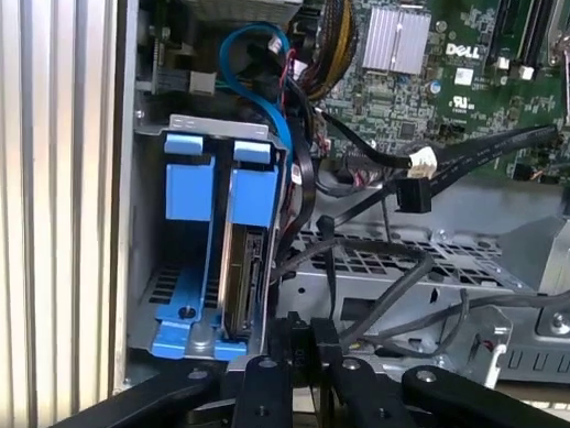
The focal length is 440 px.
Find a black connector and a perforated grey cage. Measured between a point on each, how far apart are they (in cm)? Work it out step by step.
Black connector: at (413, 195), depth ≈ 16.8 cm
Perforated grey cage: at (471, 264), depth ≈ 32.8 cm
Difference in the image plane ≈ 11.1 cm
Depth difference = 32.8 − 16.8 = 16.0 cm
Total distance = √(difference in the image plane² + depth difference²) = √(11.1² + 16.0²) = 19.5 cm
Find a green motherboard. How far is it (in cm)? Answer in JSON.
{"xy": [407, 76], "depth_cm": 32.4}
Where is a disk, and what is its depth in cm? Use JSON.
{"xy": [242, 274], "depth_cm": 22.0}
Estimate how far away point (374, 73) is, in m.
0.32
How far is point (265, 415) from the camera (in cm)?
8.8
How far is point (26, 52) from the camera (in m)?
0.33
